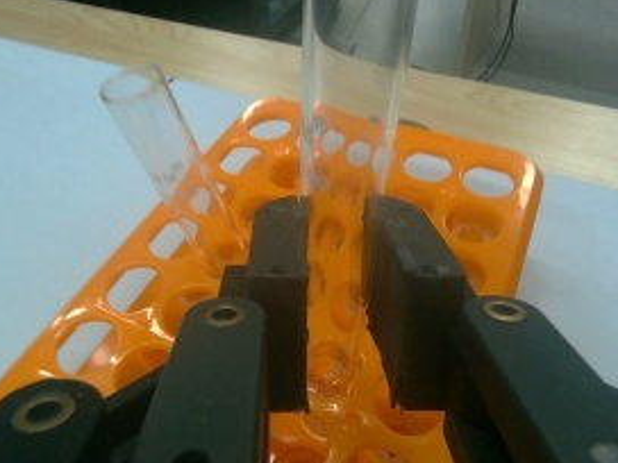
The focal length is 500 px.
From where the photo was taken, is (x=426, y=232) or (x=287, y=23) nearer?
(x=426, y=232)

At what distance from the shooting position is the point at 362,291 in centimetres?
9.1

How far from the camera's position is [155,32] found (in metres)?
0.424

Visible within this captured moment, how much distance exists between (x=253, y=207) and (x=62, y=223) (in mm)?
123

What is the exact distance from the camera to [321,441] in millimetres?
121

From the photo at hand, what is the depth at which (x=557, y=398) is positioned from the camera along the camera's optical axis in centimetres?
5.7

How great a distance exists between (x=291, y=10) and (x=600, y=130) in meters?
1.600

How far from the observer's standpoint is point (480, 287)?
150 millimetres

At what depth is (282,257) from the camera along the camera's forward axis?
0.269 feet

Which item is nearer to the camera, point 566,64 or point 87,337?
point 87,337

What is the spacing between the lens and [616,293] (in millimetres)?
203

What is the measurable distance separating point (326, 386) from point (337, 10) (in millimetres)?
91

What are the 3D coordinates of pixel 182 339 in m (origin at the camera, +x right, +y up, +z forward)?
(-0.017, -0.015, 0.067)

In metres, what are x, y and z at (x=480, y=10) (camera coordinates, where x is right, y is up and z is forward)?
(0.476, 0.615, 1.393)

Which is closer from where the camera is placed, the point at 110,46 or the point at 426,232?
the point at 426,232

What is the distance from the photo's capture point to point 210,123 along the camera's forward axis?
0.296 metres

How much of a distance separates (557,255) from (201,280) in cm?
15.6

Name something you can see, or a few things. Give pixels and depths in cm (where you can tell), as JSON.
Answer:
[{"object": "clear glass test tube", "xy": [353, 76]}, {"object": "orange tube rack", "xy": [500, 200], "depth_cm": 17.3}]
